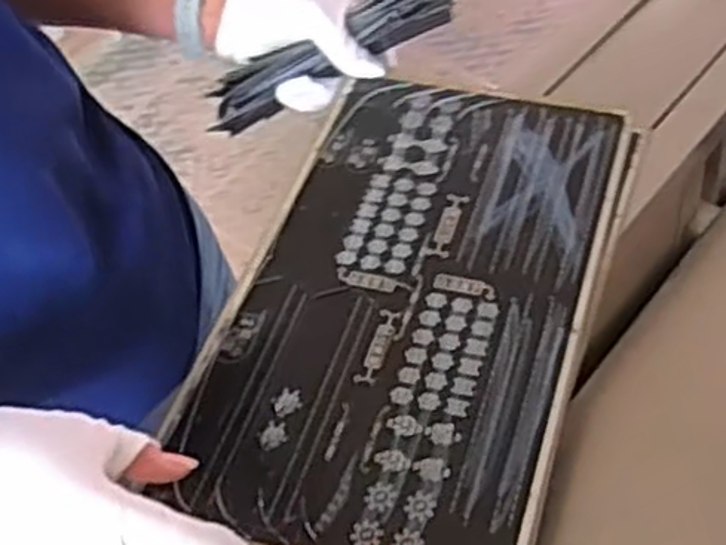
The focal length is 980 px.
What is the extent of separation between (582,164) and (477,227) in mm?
83

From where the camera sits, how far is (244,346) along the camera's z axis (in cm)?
56.3

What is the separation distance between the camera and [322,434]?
0.52 meters

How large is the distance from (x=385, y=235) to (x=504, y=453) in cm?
16.4

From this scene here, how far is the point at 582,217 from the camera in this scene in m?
0.58

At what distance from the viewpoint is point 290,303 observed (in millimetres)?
577

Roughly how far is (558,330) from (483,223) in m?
0.09

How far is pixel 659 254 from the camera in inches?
25.88

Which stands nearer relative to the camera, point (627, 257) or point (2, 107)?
point (2, 107)

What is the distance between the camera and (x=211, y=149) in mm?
2189

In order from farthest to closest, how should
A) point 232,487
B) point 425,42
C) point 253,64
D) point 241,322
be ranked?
point 425,42 > point 253,64 > point 241,322 > point 232,487

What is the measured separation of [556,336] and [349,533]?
0.15m

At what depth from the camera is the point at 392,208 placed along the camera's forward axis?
2.004 ft

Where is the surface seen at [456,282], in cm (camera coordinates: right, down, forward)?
(5.4, 0.6, 56.5)

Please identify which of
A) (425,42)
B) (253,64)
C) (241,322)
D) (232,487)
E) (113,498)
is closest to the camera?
(113,498)

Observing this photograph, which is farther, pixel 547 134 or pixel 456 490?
pixel 547 134

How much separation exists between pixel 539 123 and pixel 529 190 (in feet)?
0.19

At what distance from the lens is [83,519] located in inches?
17.41

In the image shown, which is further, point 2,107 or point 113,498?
point 2,107

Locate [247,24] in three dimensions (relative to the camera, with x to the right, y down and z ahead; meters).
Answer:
(-0.078, -0.171, 0.695)

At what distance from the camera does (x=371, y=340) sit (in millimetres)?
551

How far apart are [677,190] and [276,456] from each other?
31.7 cm

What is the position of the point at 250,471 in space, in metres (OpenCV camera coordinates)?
(-0.055, 0.100, 0.515)
